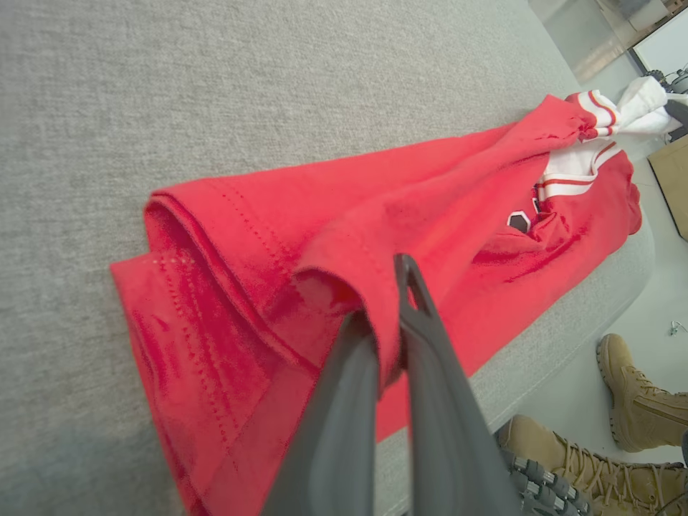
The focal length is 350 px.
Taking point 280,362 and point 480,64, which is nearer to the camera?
point 280,362

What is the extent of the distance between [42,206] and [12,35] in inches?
2.35

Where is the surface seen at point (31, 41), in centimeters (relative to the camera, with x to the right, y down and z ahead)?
(-10.1, -7.0, 11.5)

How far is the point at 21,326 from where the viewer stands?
0.322 ft

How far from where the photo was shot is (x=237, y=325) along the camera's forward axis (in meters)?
0.121

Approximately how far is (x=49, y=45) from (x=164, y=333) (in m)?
0.103

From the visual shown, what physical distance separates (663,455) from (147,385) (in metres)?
1.061

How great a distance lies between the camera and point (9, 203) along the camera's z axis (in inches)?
4.02

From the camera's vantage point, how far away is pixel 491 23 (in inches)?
12.96

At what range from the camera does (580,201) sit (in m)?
0.264

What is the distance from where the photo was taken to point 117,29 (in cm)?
13.0

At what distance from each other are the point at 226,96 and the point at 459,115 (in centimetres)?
15.6

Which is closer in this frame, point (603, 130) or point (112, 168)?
point (112, 168)

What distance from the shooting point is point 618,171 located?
31.6 cm

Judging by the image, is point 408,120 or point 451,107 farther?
point 451,107

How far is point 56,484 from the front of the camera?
0.314 feet

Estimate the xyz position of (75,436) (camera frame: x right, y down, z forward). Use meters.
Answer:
(-0.072, 0.048, 0.100)

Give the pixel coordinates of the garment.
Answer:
(424, 193)
